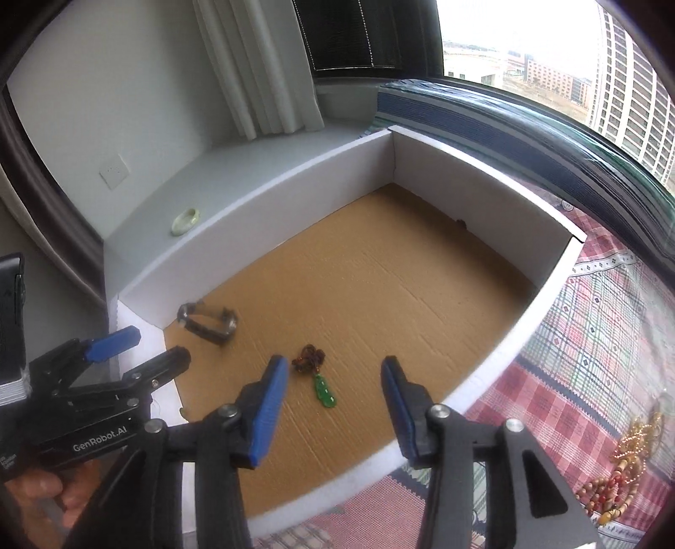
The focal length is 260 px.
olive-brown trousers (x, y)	not in frame
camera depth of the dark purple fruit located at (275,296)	no dark purple fruit visible
